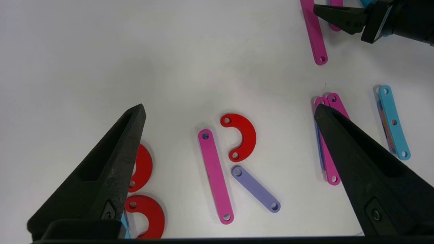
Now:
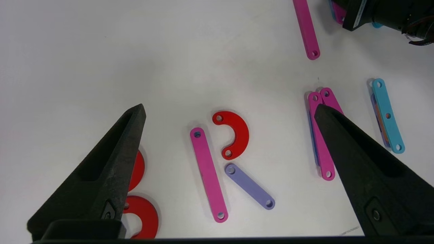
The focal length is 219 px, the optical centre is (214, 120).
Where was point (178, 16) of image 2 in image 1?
[188, 19]
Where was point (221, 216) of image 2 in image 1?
[227, 218]
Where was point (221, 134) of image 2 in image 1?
[228, 136]
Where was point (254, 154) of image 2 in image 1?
[261, 157]
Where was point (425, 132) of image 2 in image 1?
[431, 140]
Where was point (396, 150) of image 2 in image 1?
[402, 157]
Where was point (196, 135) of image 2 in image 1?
[204, 136]
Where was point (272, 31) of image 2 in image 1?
[281, 36]
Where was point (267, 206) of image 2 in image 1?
[272, 209]
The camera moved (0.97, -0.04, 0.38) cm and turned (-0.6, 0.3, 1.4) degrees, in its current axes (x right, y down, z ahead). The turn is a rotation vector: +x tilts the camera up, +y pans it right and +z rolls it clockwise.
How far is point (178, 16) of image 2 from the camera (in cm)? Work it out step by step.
Same point in image 1: (188, 19)
Lens distortion: small
With the camera's turn undone = (188, 19) rotated by (0.6, -0.3, -1.4) degrees = (184, 17)
Disparity in x = 184 - 178 = 6 px, too small to triangulate
Estimated depth ≈ 31.7 cm
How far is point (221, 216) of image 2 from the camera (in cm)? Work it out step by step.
Same point in image 1: (227, 218)
Lens distortion: small
With the camera's turn undone = (227, 218) rotated by (0.6, -0.3, -1.4) degrees = (228, 215)
Disparity in x = 228 - 221 = 7 px, too small to triangulate
Estimated depth ≈ 29.9 cm
